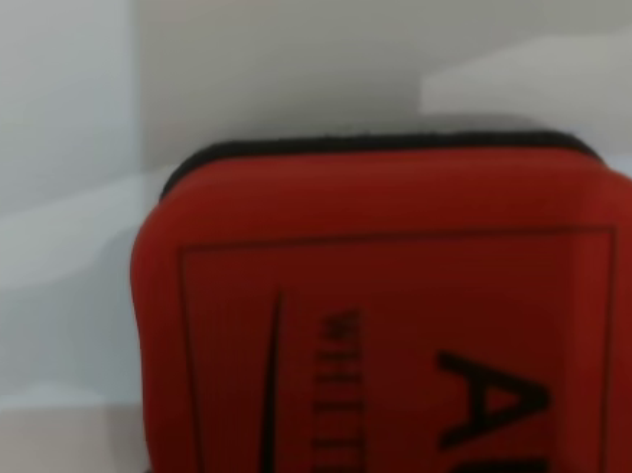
- Camera-to-point (316, 384) range, in centimetres?
- Approx. 8.5 centimetres.
- Check which of point (126, 359) and point (332, 287) is farther from the camera.
- Point (126, 359).
- Camera-to-eraser at (400, 410) range, in centimetres?
- Approx. 8.5 centimetres.
- Determine whether point (553, 296) is located at a distance greater than 6.4 centimetres from the camera. Write 1 for yes and 0 for no.
- 1
